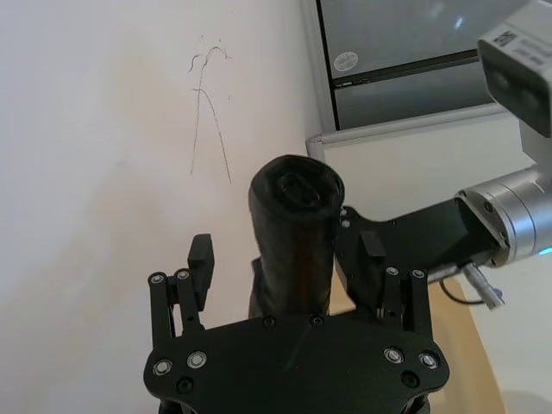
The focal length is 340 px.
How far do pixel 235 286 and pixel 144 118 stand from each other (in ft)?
0.708

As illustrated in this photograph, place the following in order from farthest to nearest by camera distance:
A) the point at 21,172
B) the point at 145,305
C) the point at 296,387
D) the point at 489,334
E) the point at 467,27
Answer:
1. the point at 467,27
2. the point at 489,334
3. the point at 145,305
4. the point at 21,172
5. the point at 296,387

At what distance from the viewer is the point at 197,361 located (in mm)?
109

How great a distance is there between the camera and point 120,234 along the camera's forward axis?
22.6 centimetres

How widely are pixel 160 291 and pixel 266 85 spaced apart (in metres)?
0.487

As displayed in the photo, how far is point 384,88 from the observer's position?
3.769 ft

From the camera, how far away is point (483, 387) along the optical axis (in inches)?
14.20

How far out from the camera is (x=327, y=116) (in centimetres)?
114.5

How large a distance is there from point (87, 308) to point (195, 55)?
9.99 inches

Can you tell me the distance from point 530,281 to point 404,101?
26.74 inches

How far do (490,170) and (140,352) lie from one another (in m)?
0.845

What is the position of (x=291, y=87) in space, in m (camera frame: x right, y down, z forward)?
(0.030, -0.255, 0.755)

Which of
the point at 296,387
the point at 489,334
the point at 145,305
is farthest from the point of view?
the point at 489,334

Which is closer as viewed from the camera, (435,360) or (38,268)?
(435,360)

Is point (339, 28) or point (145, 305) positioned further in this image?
point (339, 28)

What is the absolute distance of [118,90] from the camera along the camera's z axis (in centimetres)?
23.2

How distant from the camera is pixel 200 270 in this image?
160mm

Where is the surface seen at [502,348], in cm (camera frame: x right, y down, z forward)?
(50.9, 33.1, 76.2)

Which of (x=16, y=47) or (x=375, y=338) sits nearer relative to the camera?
(x=375, y=338)

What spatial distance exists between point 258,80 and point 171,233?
0.336 meters

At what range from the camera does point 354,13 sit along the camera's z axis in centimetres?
106.2

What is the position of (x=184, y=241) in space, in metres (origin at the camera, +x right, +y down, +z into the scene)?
(-0.082, 0.035, 0.299)

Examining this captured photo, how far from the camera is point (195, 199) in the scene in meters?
0.323
